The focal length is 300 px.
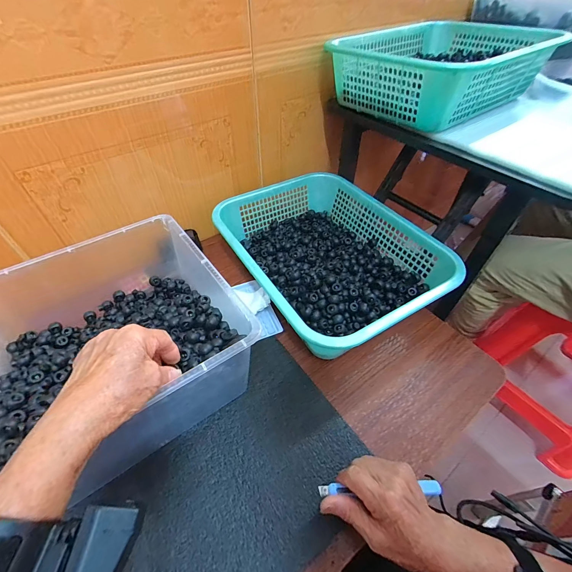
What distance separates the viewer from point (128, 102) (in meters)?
0.43

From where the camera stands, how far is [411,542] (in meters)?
0.27

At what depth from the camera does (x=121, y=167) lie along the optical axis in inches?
18.77

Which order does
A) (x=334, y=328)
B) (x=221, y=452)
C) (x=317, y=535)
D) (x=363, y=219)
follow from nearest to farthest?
(x=317, y=535) < (x=221, y=452) < (x=334, y=328) < (x=363, y=219)

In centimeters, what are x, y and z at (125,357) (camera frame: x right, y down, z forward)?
(-12.5, 5.6, 22.8)

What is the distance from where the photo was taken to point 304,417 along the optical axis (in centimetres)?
39.3

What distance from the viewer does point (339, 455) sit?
36.2 cm

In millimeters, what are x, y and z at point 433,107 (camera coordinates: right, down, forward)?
(230, -279, 469)

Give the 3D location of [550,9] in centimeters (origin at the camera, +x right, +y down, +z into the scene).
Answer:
(53.0, -55.4, 60.5)

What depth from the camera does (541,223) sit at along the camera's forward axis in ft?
2.45

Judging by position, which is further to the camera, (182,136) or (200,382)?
(182,136)

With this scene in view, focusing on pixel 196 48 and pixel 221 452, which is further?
pixel 196 48

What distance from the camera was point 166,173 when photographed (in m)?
0.53

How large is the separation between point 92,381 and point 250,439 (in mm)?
228

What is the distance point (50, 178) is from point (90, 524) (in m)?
0.45

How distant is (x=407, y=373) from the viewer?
45.3 centimetres

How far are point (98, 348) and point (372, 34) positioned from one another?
0.75 metres

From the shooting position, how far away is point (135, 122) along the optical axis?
45.0cm

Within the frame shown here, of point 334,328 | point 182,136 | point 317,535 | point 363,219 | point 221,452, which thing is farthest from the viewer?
point 363,219

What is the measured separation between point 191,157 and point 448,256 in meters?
0.47

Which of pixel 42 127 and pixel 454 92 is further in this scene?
pixel 454 92

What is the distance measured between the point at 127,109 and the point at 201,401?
0.42 metres

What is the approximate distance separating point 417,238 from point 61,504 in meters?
0.54
